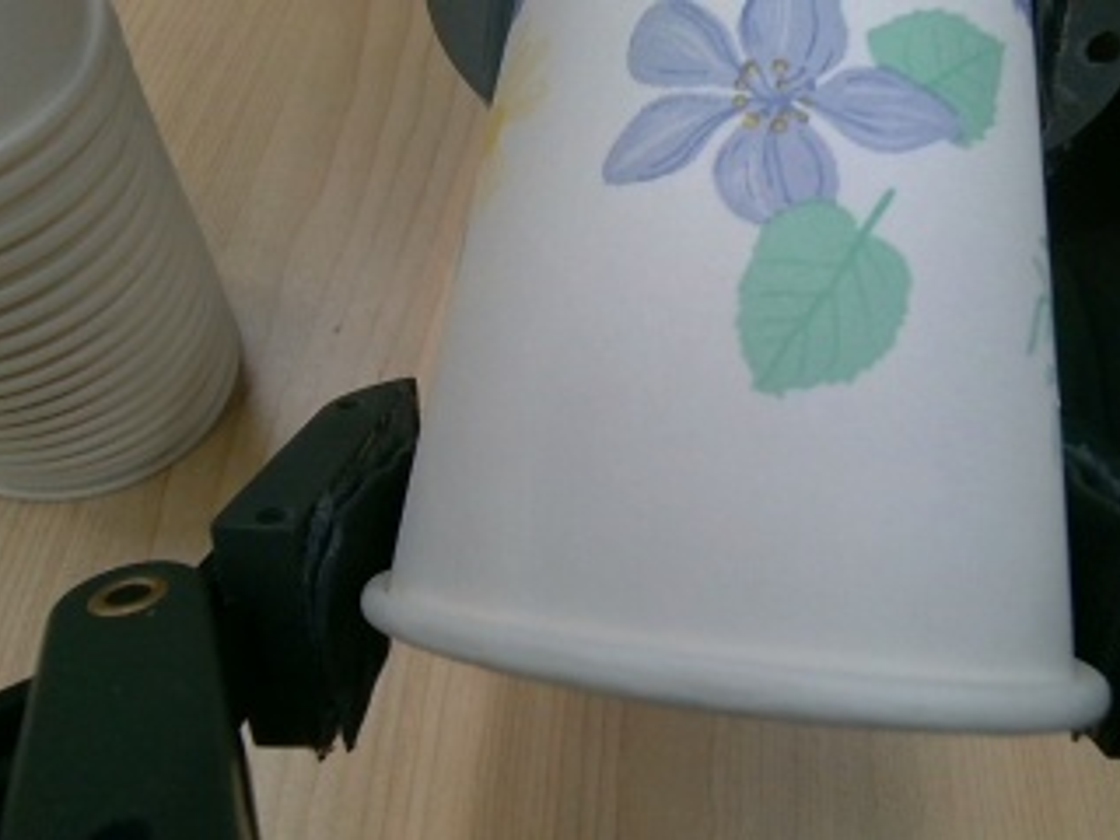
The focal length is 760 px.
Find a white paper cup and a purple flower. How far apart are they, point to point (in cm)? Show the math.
White paper cup: pixel (736, 505), depth: about 5.3 cm
Purple flower: pixel (750, 82), depth: about 5.5 cm
Offset in the image plane: about 3.1 cm
Depth offset = 5.5 - 5.3 = 0.2 cm
Total distance = sqrt(offset in the image plane^2 + depth offset^2) = sqrt(3.1^2 + 0.2^2) = 3.1 cm
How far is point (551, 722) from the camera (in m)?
0.17
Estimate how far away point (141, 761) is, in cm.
5.0
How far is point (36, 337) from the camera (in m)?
0.12
